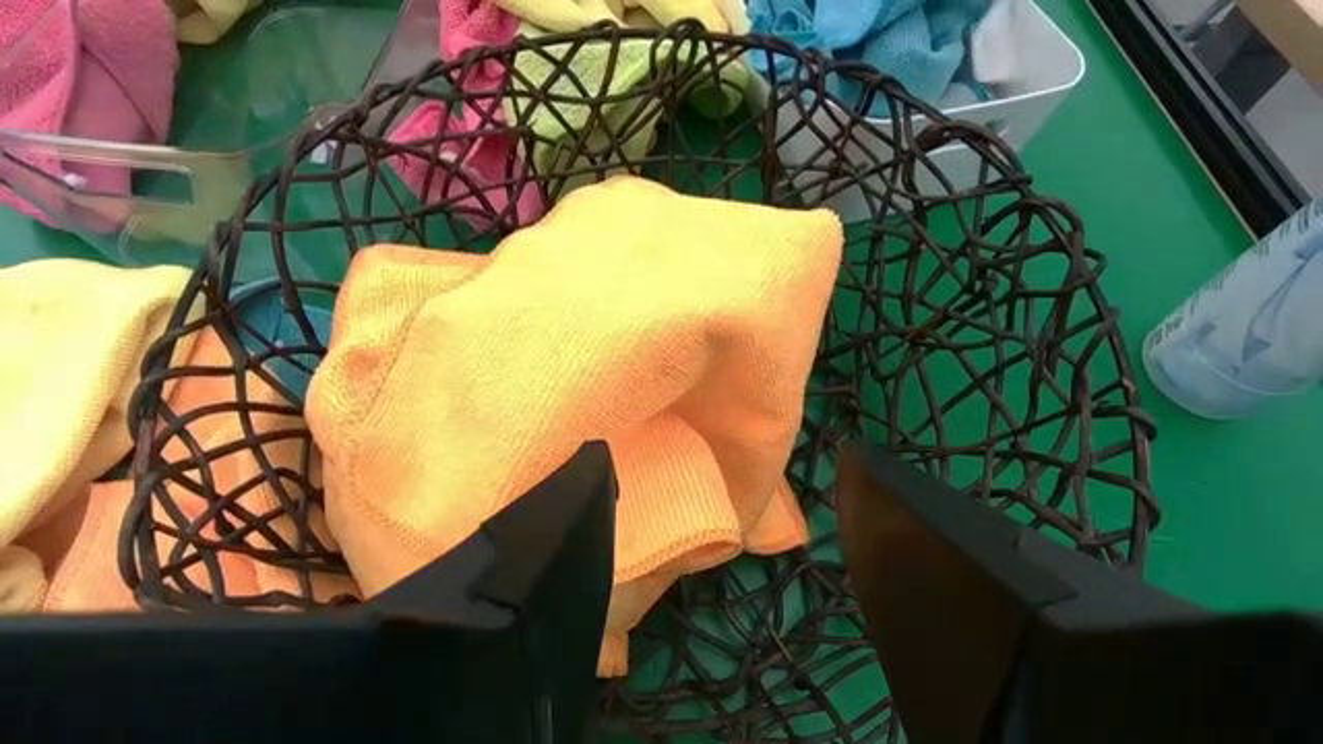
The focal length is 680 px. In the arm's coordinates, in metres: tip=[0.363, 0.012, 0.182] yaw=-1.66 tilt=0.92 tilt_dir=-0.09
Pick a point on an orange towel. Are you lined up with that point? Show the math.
Orange towel: pixel (623, 333)
Spot straight below the gripper: (687, 662)
Error right in the image ≈ -0.021 m
Error up in the image ≈ 0.068 m
Image right, in the arm's axes = (cos(yaw), sin(yaw)) = (cos(-1.66), sin(-1.66)) = (-0.089, -0.996)
Image up, in the arm's axes = (-sin(yaw), cos(yaw)) = (0.996, -0.089)
Move = error right × image right + error up × image up = -0.021 × (-0.089, -0.996) + 0.068 × (0.996, -0.089) = (0.070, 0.015) m
Goal = tip + move = (0.363, 0.012) + (0.070, 0.015) = (0.433, 0.027) m
Distance to move = √(0.070² + 0.015²) = 0.072 m
Lined up (within 0.02 m)? 0.072 ≥ 0.02, so no
